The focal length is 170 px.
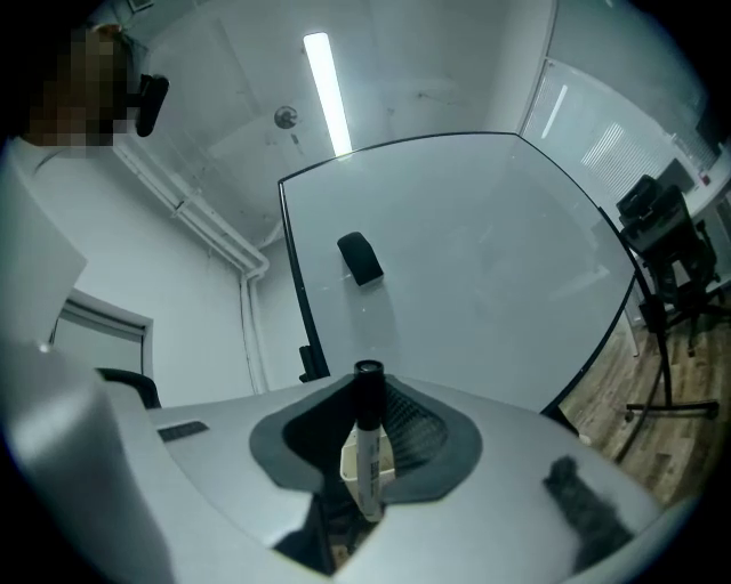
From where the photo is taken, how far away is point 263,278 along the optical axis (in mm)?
2441

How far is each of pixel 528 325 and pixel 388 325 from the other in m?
0.280

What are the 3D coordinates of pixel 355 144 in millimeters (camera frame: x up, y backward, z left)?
(1995, -1923, 175)

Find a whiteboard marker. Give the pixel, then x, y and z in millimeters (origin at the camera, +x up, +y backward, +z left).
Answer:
(368, 444), at (-105, -95, 0)

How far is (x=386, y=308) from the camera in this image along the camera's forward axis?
311 millimetres

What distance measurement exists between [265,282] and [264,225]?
974 mm

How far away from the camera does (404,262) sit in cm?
33.9

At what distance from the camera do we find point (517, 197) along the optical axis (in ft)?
1.237

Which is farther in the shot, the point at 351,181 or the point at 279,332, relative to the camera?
the point at 279,332

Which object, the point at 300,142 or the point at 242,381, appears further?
the point at 300,142

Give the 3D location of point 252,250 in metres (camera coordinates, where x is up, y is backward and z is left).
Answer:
(0.553, -2.054, 1.568)

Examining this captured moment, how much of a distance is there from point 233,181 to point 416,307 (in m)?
2.747

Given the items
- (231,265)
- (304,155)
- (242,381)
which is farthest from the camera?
(231,265)

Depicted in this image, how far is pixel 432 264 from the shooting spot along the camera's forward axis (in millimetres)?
332

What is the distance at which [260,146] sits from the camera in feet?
4.920

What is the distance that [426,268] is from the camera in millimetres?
329

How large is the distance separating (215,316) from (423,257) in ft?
7.017

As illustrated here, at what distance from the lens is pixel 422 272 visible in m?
0.328
